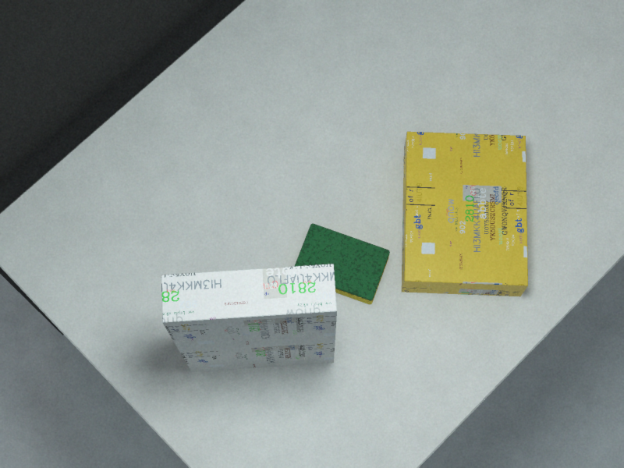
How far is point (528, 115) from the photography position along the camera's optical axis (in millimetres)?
1623

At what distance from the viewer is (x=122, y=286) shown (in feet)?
5.092

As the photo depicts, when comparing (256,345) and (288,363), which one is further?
(288,363)

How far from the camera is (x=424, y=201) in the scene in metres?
1.523

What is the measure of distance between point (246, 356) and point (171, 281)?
228mm

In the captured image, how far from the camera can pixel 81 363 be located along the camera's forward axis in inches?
87.70

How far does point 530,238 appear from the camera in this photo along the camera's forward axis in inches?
61.77

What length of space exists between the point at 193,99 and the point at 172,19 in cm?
11.7

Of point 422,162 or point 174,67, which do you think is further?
point 174,67

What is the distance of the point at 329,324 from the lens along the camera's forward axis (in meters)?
1.296

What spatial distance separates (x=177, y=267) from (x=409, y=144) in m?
0.359

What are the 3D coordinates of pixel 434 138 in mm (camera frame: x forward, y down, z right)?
(1550, -130, 168)

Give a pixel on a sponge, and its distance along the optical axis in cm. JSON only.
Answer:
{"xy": [349, 261], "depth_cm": 153.0}

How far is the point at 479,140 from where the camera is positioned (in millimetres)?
1548

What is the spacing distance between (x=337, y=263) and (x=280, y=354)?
16.2 centimetres

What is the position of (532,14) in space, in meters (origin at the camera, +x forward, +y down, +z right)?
(1.671, -0.323, 0.324)

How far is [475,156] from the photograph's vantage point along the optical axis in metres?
1.541
